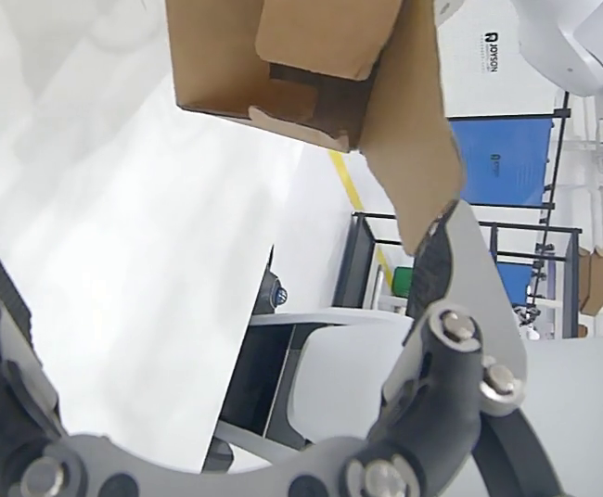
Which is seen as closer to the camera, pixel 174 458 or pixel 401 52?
pixel 401 52

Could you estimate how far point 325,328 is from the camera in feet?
2.151

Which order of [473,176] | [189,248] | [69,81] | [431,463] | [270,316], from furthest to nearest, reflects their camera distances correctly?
[473,176]
[270,316]
[189,248]
[69,81]
[431,463]

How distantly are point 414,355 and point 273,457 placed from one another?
0.657 meters

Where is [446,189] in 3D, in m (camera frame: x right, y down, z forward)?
(0.037, -0.015, 0.120)

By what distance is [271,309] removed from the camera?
98.5cm

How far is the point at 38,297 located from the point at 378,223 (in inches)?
108.55

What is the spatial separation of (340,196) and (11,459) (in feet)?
8.007

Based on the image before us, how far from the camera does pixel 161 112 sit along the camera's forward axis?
0.297m

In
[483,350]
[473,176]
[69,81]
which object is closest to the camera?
[483,350]

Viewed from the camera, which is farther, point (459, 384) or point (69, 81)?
point (69, 81)

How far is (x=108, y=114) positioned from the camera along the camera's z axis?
0.250 m

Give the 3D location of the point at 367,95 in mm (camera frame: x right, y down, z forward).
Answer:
(25, -58, 169)

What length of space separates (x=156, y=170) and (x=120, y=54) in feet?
0.275

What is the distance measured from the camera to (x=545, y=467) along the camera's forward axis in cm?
8.4

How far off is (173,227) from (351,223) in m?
2.343

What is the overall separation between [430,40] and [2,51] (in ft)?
0.629

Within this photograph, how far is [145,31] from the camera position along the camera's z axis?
0.268 meters

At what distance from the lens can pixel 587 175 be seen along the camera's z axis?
4.610 m

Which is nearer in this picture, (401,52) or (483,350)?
(483,350)

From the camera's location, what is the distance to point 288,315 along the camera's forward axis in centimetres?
79.7

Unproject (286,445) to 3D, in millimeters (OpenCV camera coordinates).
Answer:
(-24, 280, 681)

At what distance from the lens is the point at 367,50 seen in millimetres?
140
